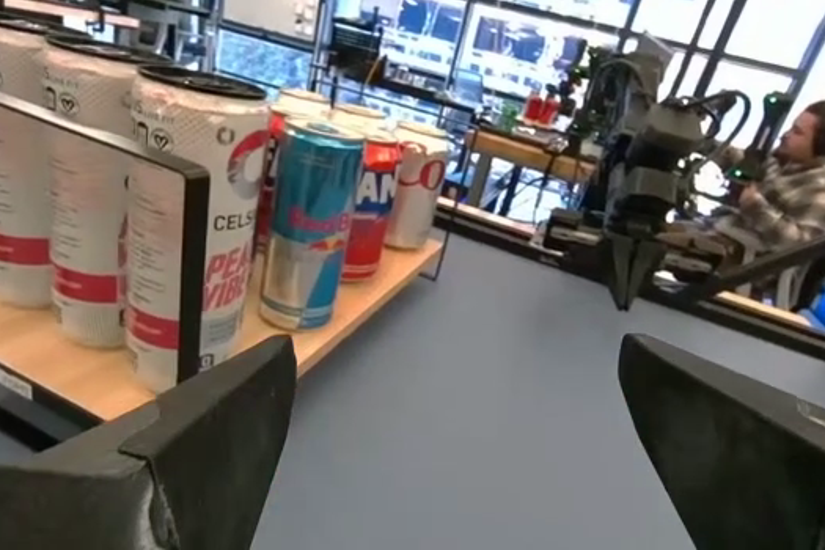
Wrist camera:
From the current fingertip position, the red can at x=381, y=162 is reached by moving thirty-five millimetres left, zero millimetres up and three hundred three millimetres forward.
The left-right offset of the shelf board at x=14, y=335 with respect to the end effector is two hundred thirty-one millimetres left.
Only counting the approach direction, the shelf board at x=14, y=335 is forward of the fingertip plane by one hundred fifty-three millimetres.
